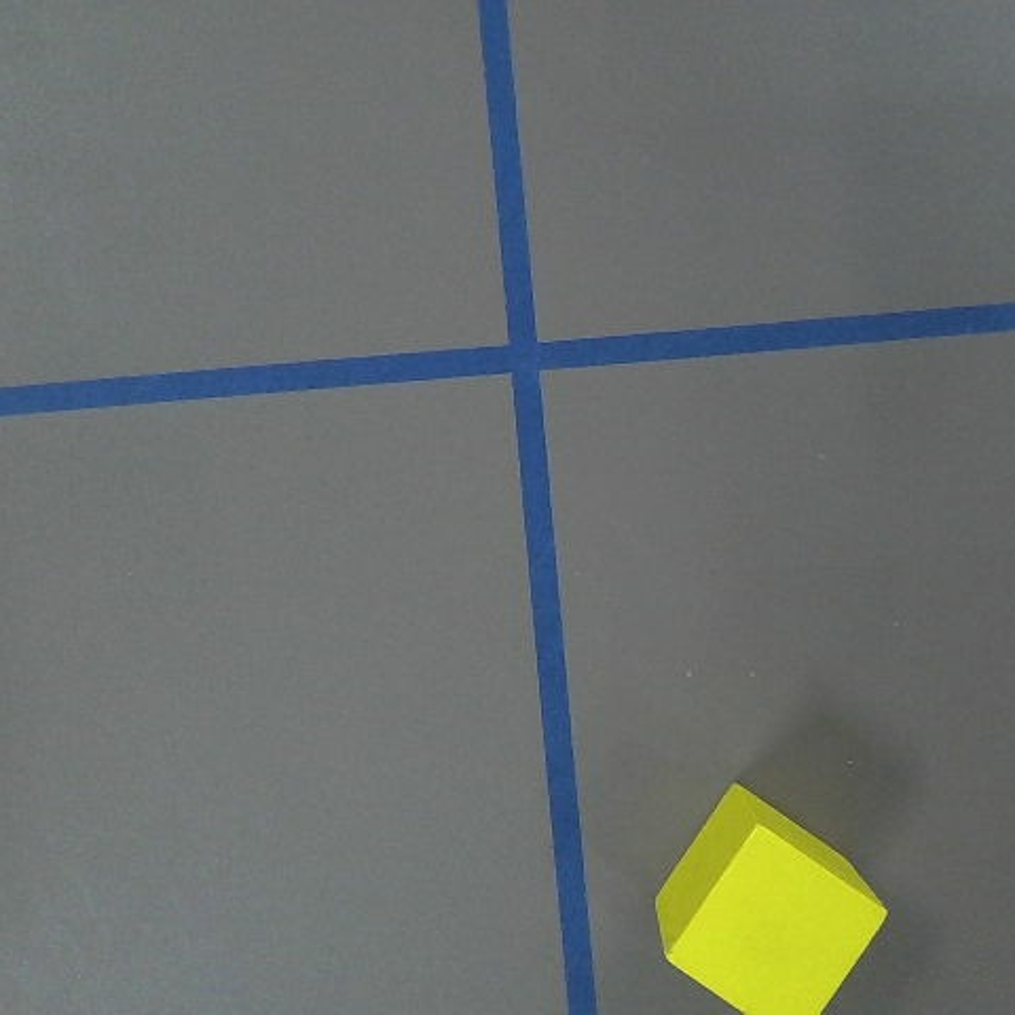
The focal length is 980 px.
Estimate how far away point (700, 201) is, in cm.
34.7
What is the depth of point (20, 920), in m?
0.341
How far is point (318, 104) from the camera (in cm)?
34.3
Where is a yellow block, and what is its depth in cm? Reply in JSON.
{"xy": [766, 914], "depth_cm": 29.6}
